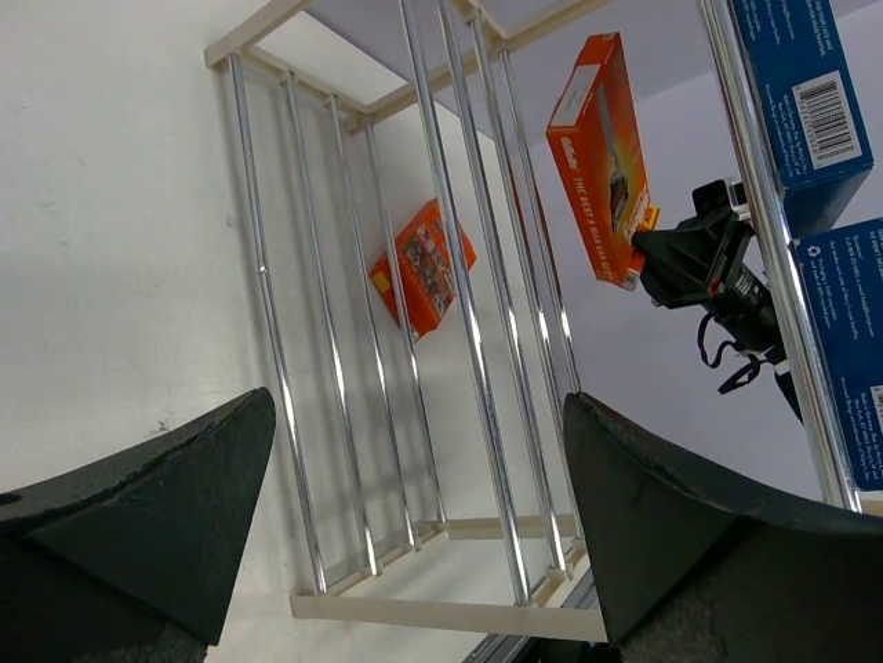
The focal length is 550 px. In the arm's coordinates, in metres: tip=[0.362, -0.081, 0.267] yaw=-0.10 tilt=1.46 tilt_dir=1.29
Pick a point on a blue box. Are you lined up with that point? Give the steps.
Blue box: pixel (805, 90)
Going straight down, the gripper lands at: (24, 491)
Error right in the image ≈ 0.105 m
Error up in the image ≈ 0.151 m
Image right, in the arm's axes = (cos(yaw), sin(yaw)) = (cos(-0.10), sin(-0.10)) = (0.995, -0.100)
Image up, in the arm's axes = (-sin(yaw), cos(yaw)) = (0.100, 0.995)
Move = error right × image right + error up × image up = 0.105 × (0.995, -0.100) + 0.151 × (0.100, 0.995) = (0.120, 0.140) m
New position = tip + move = (0.362, -0.081) + (0.120, 0.140) = (0.482, 0.059) m
Distance to move = √(0.120² + 0.140²) = 0.184 m
Lined up (within 0.02 m)? 0.184 ≥ 0.02, so no
